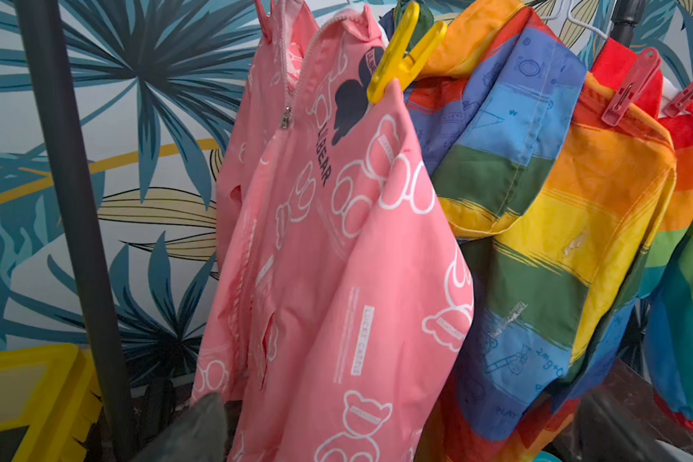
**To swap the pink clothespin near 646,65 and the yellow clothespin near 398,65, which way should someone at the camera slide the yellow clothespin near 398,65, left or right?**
right

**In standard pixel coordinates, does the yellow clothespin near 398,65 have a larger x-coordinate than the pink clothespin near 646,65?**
no

